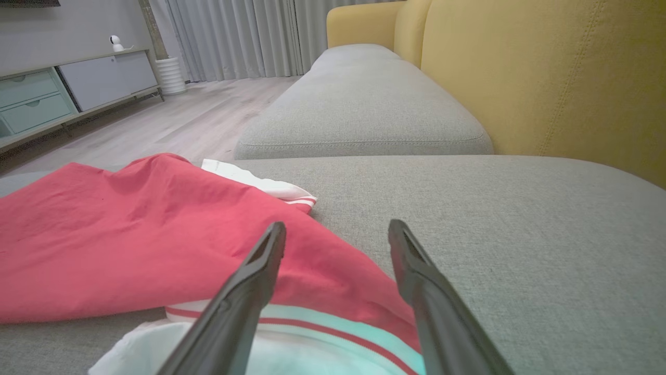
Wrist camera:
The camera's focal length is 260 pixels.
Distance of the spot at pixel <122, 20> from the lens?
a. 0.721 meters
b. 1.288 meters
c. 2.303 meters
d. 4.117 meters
c
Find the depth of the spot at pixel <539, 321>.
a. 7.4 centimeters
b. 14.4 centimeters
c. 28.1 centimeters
b
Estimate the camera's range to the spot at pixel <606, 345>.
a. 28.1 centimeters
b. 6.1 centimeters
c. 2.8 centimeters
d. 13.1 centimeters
d
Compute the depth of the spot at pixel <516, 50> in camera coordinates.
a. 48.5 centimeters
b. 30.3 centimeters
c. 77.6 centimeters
a
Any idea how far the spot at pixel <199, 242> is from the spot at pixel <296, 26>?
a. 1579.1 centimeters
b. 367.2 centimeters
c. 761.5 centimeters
b
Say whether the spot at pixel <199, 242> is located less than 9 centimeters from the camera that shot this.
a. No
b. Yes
a
